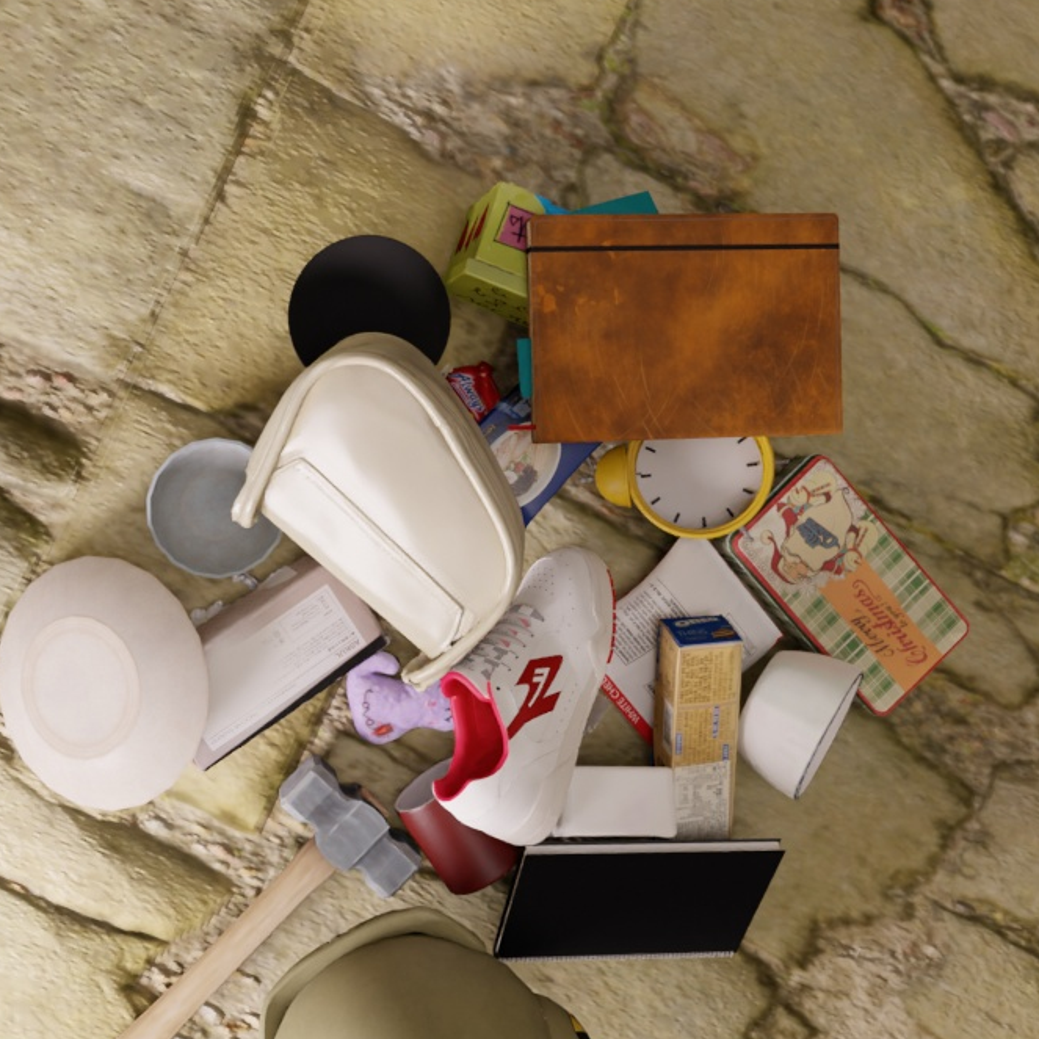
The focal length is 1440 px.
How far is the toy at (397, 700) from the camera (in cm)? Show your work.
Opposite edges: (347, 701), (448, 702)
Real span: about 8.0 cm
Apparent span = sqrt((448 - 347)^2 + (702 - 701)^2) = 101 px
Depth = focal length * real span / apparent span = 1440 * 8.0 / 101 = 114.1 cm
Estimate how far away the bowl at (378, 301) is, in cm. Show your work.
Opposite edges: (288, 303), (450, 303)
Real span: about 12.5 cm
Apparent span = 450 - 288 = 162 px
Depth = focal length * real span / apparent span = 1440 * 12.5 / 162 = 111.1 cm
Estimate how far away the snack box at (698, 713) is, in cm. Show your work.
Opposite edges: (701, 616), (693, 841)
Real span: about 17.8 cm
Apparent span = sqrt((701 - 693)^2 + (841 - 616)^2) = 225 px
Depth = focal length * real span / apparent span = 1440 * 17.8 / 225 = 113.9 cm
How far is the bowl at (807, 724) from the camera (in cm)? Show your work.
Opposite edges: (842, 660), (773, 787)
Real span: about 11.5 cm
Apparent span = sqrt((842 - 773)^2 + (787 - 660)^2) = 145 px
Depth = focal length * real span / apparent span = 1440 * 11.5 / 145 = 114.2 cm
